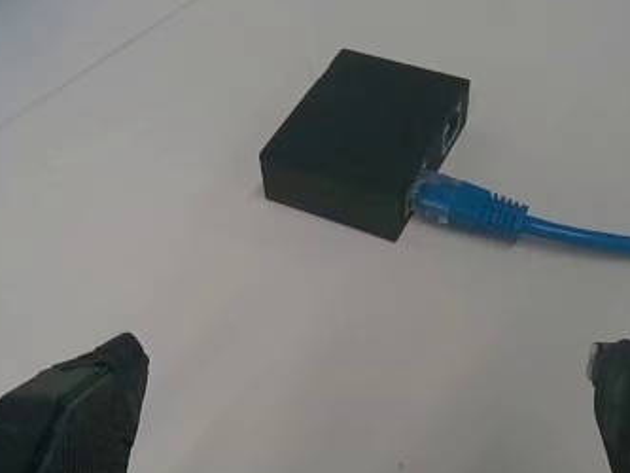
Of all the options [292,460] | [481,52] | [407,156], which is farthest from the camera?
[481,52]

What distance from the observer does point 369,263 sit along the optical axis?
8.30 inches

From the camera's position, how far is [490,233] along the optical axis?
210 mm

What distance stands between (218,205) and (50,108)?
88mm

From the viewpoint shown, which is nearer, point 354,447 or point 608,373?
point 608,373

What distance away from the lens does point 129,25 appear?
1.000 feet

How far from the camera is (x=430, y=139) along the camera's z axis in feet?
0.713

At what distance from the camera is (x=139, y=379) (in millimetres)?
103

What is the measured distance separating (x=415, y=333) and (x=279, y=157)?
2.57 inches

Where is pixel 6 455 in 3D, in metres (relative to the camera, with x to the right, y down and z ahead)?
(-0.029, 0.020, 0.068)

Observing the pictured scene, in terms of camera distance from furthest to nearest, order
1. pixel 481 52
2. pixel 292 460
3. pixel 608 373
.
pixel 481 52
pixel 292 460
pixel 608 373

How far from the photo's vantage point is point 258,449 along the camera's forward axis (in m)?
0.175

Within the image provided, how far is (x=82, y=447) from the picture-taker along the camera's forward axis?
76 millimetres

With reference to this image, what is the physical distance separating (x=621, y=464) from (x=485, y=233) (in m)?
0.126

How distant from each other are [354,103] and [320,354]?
8.1 centimetres

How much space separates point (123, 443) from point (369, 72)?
0.558 feet

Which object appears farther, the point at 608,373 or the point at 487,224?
the point at 487,224

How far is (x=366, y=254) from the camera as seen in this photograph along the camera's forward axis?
213 millimetres

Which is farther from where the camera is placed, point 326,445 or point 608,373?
point 326,445

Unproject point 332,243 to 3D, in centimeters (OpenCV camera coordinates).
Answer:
(0.5, 0.2, 21.7)

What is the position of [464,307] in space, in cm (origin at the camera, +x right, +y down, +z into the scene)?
(3.9, 1.9, 19.8)

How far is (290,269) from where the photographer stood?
0.695ft

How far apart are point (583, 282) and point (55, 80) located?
8.01 inches
